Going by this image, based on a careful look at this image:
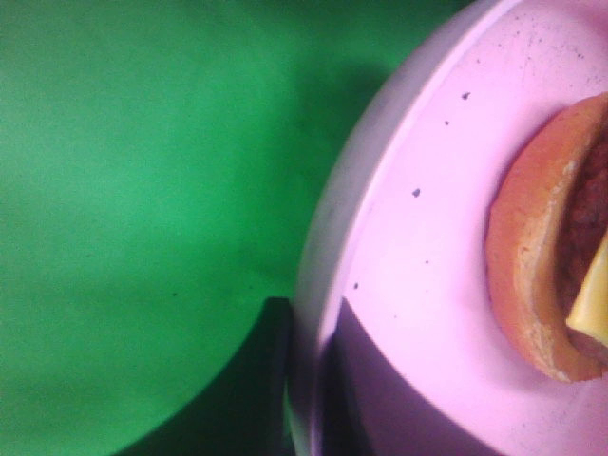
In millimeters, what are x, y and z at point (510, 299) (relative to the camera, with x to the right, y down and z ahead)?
(66, 29, 154)

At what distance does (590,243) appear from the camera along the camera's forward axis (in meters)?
0.138

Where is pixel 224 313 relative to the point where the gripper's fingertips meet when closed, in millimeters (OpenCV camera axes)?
(-39, 19, 110)

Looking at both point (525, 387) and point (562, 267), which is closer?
point (562, 267)

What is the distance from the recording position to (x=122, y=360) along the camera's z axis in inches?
8.01

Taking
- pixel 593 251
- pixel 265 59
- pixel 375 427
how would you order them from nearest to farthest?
pixel 375 427 < pixel 593 251 < pixel 265 59

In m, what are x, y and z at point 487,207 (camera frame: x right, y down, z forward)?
(0.062, -0.001, 0.161)

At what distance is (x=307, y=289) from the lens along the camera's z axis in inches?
3.98

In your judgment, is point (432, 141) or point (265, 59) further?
point (265, 59)

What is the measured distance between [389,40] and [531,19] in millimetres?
119

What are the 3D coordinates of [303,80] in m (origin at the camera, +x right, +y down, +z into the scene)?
(-0.001, -0.062, 0.226)

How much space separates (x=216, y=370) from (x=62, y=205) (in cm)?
10.9

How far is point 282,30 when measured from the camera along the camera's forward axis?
0.701 ft

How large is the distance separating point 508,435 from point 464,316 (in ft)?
0.162

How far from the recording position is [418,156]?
5.37 inches

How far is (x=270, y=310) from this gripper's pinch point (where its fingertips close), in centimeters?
1.7

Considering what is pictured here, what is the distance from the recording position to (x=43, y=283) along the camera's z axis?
0.583 feet

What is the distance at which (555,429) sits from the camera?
17.9 cm

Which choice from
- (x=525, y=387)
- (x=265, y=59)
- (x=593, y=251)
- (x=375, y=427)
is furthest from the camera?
(x=265, y=59)

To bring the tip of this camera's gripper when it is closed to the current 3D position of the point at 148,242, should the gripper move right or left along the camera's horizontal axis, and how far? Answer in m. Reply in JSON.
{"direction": "left", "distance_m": 0.065}

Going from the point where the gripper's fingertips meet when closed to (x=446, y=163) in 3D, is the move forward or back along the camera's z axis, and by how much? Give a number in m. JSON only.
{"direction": "forward", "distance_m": 0.023}

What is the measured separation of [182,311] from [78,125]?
0.091m

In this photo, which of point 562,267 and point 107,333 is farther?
point 107,333

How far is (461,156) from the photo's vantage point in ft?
0.480

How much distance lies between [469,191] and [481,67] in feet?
0.127

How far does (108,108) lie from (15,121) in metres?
0.031

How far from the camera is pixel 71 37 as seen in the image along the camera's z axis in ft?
0.558
